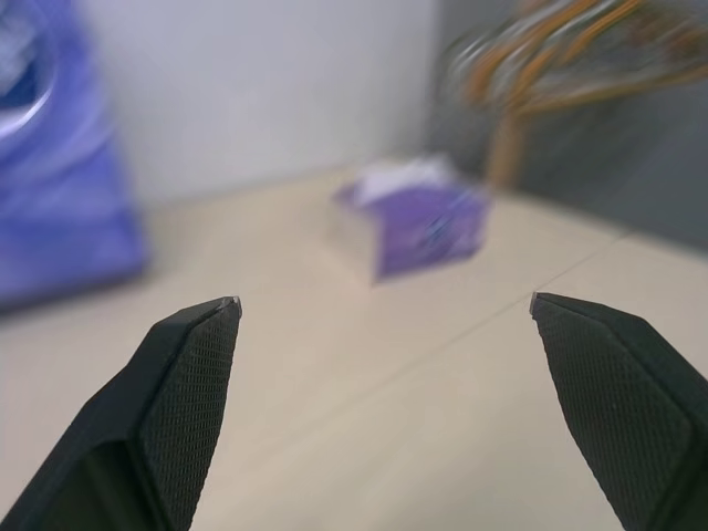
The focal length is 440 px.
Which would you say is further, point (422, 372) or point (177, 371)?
point (422, 372)

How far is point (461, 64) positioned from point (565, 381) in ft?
1.579

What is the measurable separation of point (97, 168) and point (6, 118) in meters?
0.066

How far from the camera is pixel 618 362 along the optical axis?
7.2cm

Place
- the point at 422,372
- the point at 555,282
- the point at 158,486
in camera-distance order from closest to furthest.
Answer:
the point at 158,486, the point at 422,372, the point at 555,282

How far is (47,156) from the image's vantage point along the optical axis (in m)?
0.327

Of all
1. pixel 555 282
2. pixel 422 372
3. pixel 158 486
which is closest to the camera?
pixel 158 486

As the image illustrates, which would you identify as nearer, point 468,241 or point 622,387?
point 622,387

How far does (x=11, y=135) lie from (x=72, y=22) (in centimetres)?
10.9

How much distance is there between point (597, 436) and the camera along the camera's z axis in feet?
0.256

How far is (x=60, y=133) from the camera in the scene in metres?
0.334

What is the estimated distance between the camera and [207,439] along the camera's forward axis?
0.081 metres

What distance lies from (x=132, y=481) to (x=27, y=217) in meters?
0.340

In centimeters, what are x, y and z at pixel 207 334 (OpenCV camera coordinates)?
(-2.8, 1.3, 8.3)

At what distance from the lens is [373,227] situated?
37.5 centimetres

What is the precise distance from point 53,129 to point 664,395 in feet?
1.332

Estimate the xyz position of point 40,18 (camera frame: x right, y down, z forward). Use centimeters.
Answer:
(-24.4, -19.3, 33.3)

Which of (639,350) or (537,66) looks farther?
(537,66)

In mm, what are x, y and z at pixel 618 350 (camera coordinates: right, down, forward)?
(44, 14, 72)

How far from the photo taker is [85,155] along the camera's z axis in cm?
34.4

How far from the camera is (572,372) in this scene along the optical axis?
0.087 meters

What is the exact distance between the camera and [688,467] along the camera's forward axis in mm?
58

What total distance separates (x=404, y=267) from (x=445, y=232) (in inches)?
2.06
